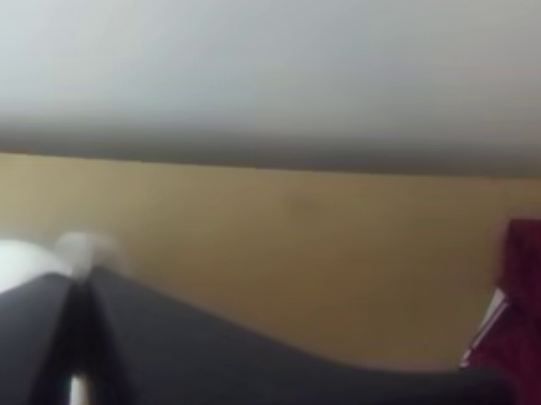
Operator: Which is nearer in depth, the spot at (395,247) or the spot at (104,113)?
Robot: The spot at (395,247).
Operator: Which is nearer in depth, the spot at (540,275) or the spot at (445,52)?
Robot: The spot at (540,275).
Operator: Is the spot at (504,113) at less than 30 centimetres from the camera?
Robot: No.
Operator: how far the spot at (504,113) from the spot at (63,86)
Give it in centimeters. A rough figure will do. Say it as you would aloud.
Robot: Fifty-one centimetres.
